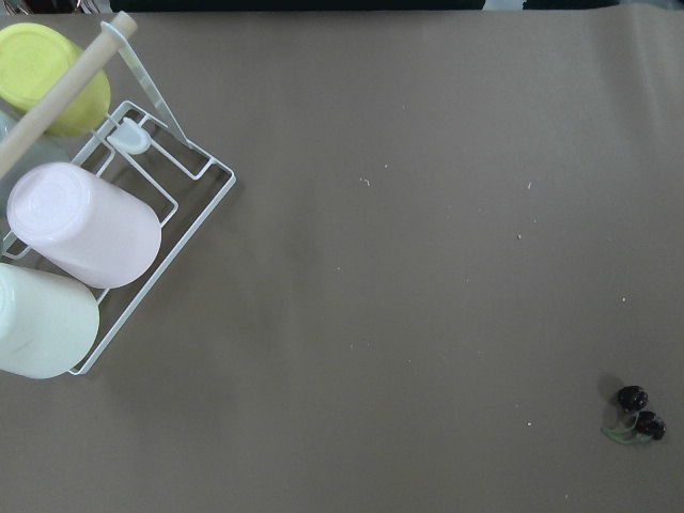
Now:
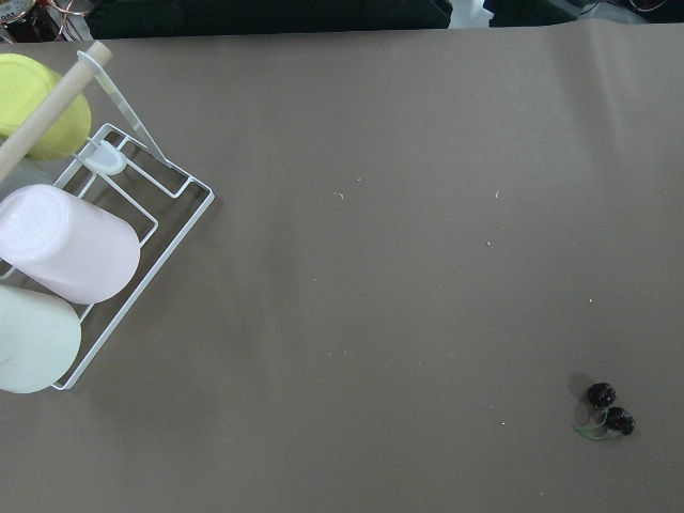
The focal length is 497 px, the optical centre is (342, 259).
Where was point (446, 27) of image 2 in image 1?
[480, 8]
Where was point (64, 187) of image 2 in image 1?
[82, 165]
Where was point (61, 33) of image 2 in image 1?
[79, 6]
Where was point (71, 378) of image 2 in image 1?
[86, 363]
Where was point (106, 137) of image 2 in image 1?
[126, 114]
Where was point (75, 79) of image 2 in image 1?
[99, 52]
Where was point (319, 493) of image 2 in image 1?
[337, 488]
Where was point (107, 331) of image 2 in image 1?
[123, 316]
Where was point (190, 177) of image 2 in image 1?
[212, 159]
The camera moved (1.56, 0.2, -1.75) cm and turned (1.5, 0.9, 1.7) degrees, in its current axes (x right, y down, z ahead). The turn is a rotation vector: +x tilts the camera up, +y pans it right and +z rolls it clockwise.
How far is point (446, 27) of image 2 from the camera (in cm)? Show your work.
Same point in image 1: (480, 8)
Lens distortion: small
With the camera's turn undone = (480, 8) rotated by (-1.5, -0.9, -1.7) degrees = (463, 21)
Disparity in x = 463 − 446 = 17 px
Pixels from centre = 463 − 342 = 121 px
Depth = (focal length × move right − pixels from centre × move ahead) / disparity = (497 × 1.56 − 121 × (-1.75)) / 17 = (775.32 − (-211.75)) / 17 = 987.07 / 17 = 58.1 cm
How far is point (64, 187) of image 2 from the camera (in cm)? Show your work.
Same point in image 1: (82, 165)
Lens distortion: small
With the camera's turn undone = (82, 165) rotated by (-1.5, -0.9, -1.7) degrees = (71, 186)
Disparity in x = 71 − 64 = 7 px, too small to triangulate
Estimated depth ≈ 49.1 cm
